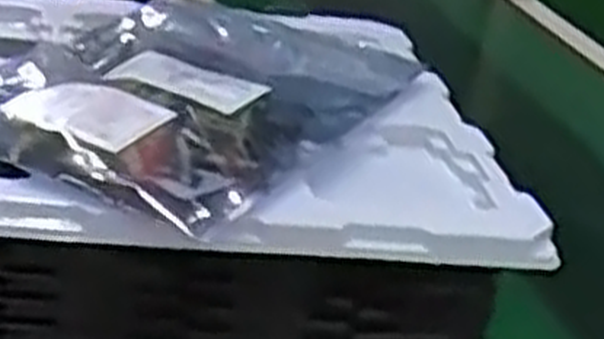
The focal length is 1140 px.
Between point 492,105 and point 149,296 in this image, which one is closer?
point 149,296

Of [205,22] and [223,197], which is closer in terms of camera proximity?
[223,197]

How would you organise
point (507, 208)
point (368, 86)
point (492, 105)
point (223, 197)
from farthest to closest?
point (492, 105) > point (368, 86) > point (507, 208) > point (223, 197)

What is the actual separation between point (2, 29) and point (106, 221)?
0.226 m

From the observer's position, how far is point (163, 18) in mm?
648

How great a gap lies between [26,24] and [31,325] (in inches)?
8.44

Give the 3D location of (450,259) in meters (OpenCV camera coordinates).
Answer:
(0.062, 0.038, 0.484)

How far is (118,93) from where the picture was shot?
48.9cm

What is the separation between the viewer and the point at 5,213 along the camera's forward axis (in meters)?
0.429

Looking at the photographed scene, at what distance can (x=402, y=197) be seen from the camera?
52.5 cm

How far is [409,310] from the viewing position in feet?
1.622

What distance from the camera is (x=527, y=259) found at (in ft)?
1.593

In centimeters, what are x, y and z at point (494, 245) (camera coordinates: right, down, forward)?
(7.9, 3.2, 48.1)

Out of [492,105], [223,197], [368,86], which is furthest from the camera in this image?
[492,105]

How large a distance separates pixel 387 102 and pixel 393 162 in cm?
4.8

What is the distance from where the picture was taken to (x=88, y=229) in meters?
0.434

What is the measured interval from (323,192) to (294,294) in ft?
0.158

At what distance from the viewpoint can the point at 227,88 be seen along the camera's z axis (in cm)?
53.8

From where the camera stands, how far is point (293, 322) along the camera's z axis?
0.485 metres

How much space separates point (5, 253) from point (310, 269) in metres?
0.125

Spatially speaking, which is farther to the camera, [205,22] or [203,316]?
[205,22]

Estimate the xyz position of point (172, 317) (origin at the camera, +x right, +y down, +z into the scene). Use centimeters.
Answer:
(-5.4, 6.2, 46.9)

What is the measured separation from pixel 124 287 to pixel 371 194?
12.7 cm
